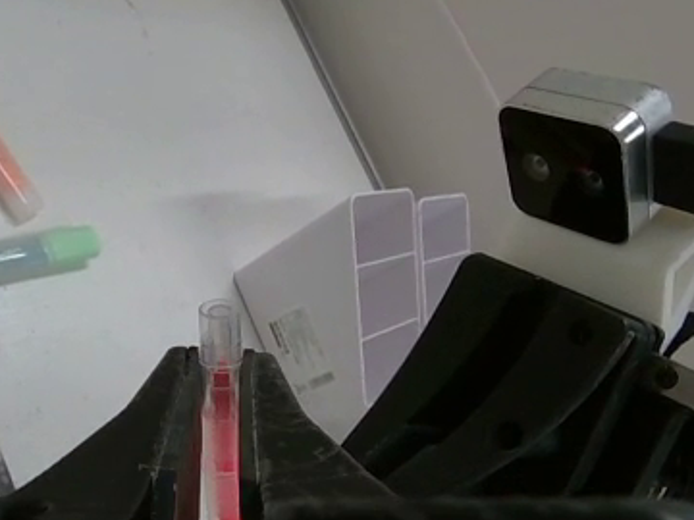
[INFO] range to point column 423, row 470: 8 inches
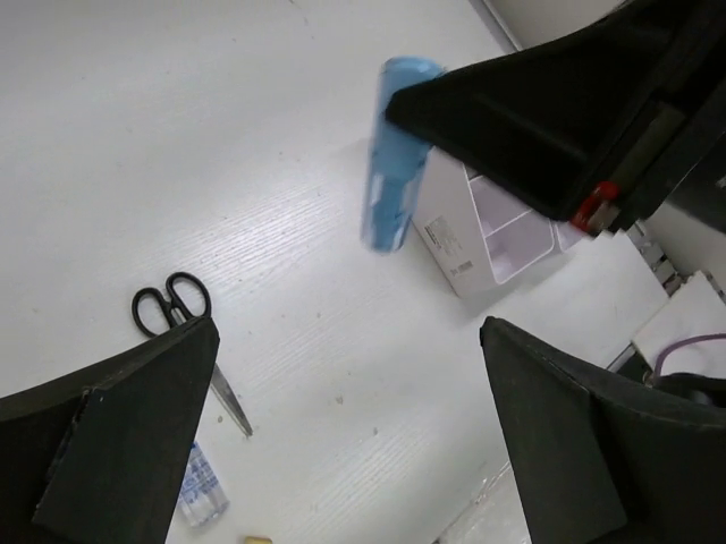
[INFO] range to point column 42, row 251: 15 inches
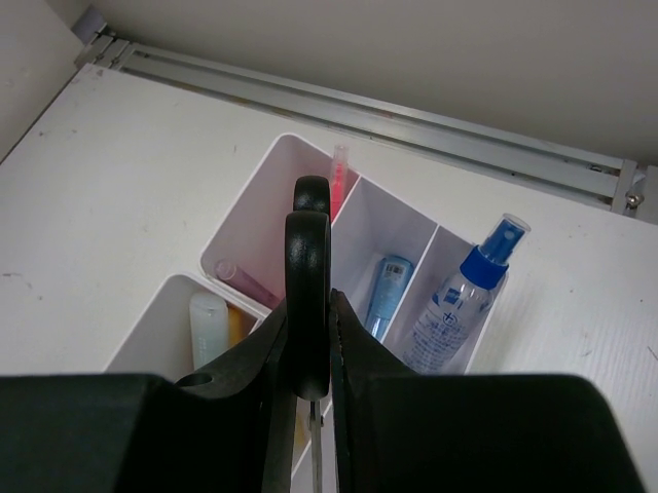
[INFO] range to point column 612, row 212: 13 inches
